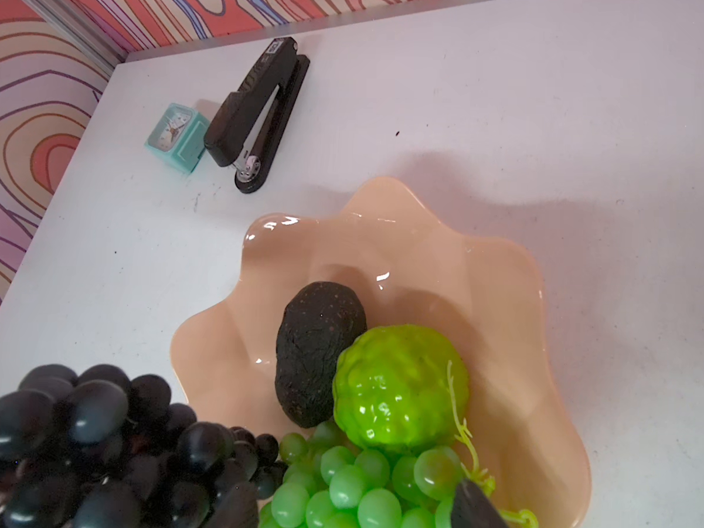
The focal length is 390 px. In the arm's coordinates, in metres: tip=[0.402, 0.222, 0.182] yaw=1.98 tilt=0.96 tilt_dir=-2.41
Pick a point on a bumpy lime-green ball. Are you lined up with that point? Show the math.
Bumpy lime-green ball: at (394, 413)
Going straight down, the gripper lands at: (438, 486)
Error right in the picture ≈ -0.020 m
Error up in the picture ≈ 0.029 m
Picture right, in the arm's axes = (cos(yaw), sin(yaw)) = (cos(1.98), sin(1.98)) = (-0.398, 0.917)
Picture up, in the arm's axes = (-sin(yaw), cos(yaw)) = (-0.917, -0.398)
Move = error right × picture right + error up × picture up = -0.020 × (-0.398, 0.917) + 0.029 × (-0.917, -0.398) = (-0.019, -0.030) m
Target = tip + move = (0.402, 0.222) + (-0.019, -0.030) = (0.383, 0.192) m
Distance to move = √((-0.019)² + (-0.030)²) = 0.036 m
Lined up (within 0.02 m)? 0.036 ≥ 0.02, so no
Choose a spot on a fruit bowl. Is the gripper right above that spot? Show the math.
Fruit bowl: at (441, 278)
Going straight down, the gripper lands at: (438, 486)
Error right in the picture ≈ 0.002 m
Error up in the picture ≈ 0.107 m
Picture right, in the arm's axes = (cos(yaw), sin(yaw)) = (cos(1.98), sin(1.98)) = (-0.398, 0.917)
Picture up, in the arm's axes = (-sin(yaw), cos(yaw)) = (-0.917, -0.398)
Move = error right × picture right + error up × picture up = 0.002 × (-0.398, 0.917) + 0.107 × (-0.917, -0.398) = (-0.099, -0.041) m
Target = tip + move = (0.402, 0.222) + (-0.099, -0.041) = (0.303, 0.181) m
Distance to move = √((-0.099)² + (-0.041)²) = 0.107 m
Lined up (within 0.02 m)? 0.107 ≥ 0.02, so no
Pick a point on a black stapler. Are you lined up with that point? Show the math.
Black stapler: at (249, 122)
Going straight down, the gripper lands at: (438, 486)
Error right in the picture ≈ -0.159 m
Error up in the picture ≈ 0.282 m
Picture right, in the arm's axes = (cos(yaw), sin(yaw)) = (cos(1.98), sin(1.98)) = (-0.398, 0.917)
Picture up, in the arm's axes = (-sin(yaw), cos(yaw)) = (-0.917, -0.398)
Move = error right × picture right + error up × picture up = -0.159 × (-0.398, 0.917) + 0.282 × (-0.917, -0.398) = (-0.195, -0.258) m
Target = tip + move = (0.402, 0.222) + (-0.195, -0.258) = (0.207, -0.036) m
Distance to move = √((-0.195)² + (-0.258)²) = 0.323 m
Lined up (within 0.02 m)? 0.323 ≥ 0.02, so no
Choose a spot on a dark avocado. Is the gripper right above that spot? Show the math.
Dark avocado: at (323, 325)
Going straight down, the gripper lands at: (438, 486)
Error right in the picture ≈ -0.065 m
Error up in the picture ≈ 0.079 m
Picture right, in the arm's axes = (cos(yaw), sin(yaw)) = (cos(1.98), sin(1.98)) = (-0.398, 0.917)
Picture up, in the arm's axes = (-sin(yaw), cos(yaw)) = (-0.917, -0.398)
Move = error right × picture right + error up × picture up = -0.065 × (-0.398, 0.917) + 0.079 × (-0.917, -0.398) = (-0.047, -0.091) m
Target = tip + move = (0.402, 0.222) + (-0.047, -0.091) = (0.355, 0.131) m
Distance to move = √((-0.047)² + (-0.091)²) = 0.102 m
Lined up (within 0.02 m)? 0.102 ≥ 0.02, so no
